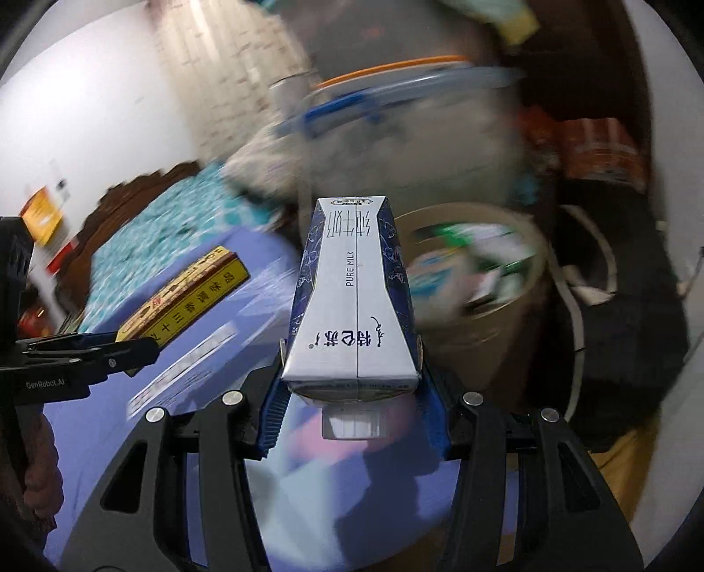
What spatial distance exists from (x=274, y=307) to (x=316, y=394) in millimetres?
183

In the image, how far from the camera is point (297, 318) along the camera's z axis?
9.8 cm

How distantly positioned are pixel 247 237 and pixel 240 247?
39mm

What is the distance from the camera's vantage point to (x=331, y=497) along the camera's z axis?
107 mm

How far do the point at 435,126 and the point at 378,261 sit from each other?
0.902ft

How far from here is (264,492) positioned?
0.117m

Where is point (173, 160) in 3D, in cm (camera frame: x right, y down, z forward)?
(-159.1, -108.9, 186.5)

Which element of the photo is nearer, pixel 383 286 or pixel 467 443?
pixel 467 443

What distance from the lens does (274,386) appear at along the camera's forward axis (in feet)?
0.261

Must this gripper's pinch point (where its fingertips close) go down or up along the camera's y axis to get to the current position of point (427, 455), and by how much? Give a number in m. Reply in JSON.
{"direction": "down", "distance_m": 0.057}

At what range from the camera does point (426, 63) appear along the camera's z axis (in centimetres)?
25.0

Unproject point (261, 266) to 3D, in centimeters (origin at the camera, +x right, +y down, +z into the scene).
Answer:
(-13.0, -2.3, 37.9)

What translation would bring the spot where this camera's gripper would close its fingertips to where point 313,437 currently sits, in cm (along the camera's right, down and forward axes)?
(-2.3, 5.4, 1.0)

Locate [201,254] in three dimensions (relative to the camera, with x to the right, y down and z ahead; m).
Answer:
(-0.318, -0.060, 0.511)

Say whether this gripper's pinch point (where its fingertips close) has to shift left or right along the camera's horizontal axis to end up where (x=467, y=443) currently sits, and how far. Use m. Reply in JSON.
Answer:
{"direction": "right", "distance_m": 0.029}

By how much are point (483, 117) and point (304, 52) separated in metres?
0.354

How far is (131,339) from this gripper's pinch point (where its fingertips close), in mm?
158

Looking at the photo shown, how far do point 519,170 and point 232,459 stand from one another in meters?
0.465

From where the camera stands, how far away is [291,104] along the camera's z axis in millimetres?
407

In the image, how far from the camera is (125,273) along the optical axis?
1.045 meters

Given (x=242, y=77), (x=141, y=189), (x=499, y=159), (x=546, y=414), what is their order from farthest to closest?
(x=141, y=189)
(x=242, y=77)
(x=499, y=159)
(x=546, y=414)

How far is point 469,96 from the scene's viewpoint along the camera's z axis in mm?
243

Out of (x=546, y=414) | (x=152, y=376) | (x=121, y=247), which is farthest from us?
(x=121, y=247)

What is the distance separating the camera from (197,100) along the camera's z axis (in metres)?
1.557

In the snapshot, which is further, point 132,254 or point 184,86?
point 184,86

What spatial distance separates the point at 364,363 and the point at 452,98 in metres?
0.321
